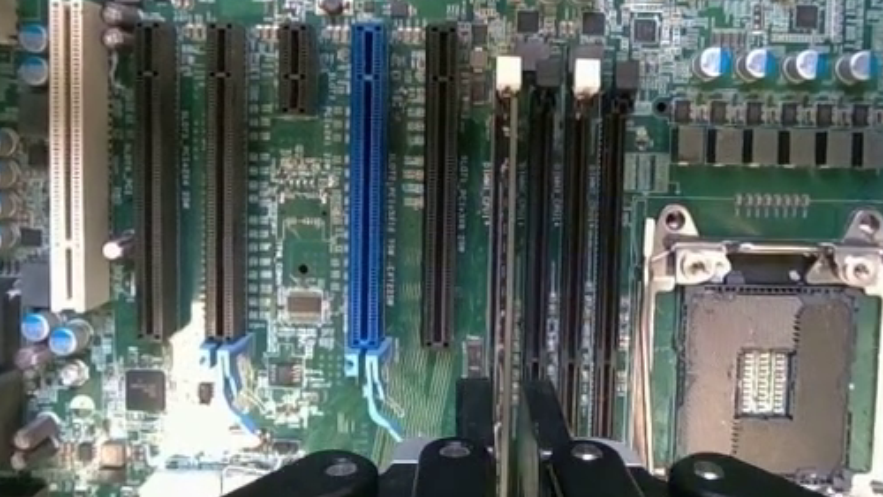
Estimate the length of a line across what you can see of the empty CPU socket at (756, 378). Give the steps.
Real size ≈ 4.8 cm
Endpoints: (686, 375), (850, 383)
Size in pixels = √((850 - 686)² + (383 - 375)²) = 164 px
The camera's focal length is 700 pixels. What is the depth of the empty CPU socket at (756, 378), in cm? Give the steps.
Distance = focal length · real size / size in pixels = 700 · 4.8 / 164 = 20.5 cm
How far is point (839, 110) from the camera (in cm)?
19.8
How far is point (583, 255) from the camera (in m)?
0.20
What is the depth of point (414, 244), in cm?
20.3
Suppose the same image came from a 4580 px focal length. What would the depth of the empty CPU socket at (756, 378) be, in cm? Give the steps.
Distance = focal length · real size / size in pixels = 4580 · 4.8 / 164 = 134.0 cm
